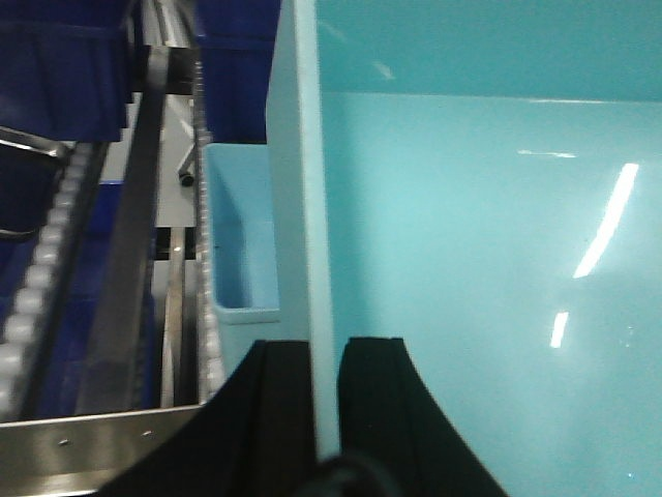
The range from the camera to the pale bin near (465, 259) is 0.214 meters.
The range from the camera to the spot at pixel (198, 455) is 0.072 meters.
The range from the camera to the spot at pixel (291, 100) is 0.150 meters.
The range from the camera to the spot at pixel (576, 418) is 0.204 meters.
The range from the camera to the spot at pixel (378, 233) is 0.211 meters.
